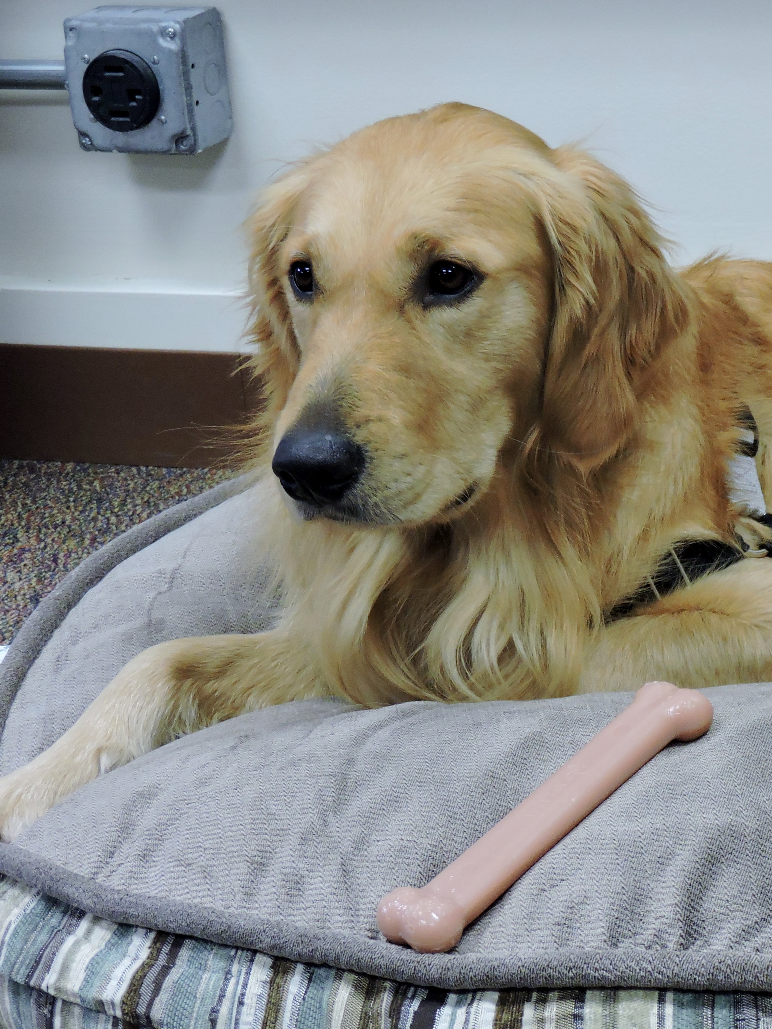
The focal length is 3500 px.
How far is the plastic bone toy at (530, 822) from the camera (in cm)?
201.4
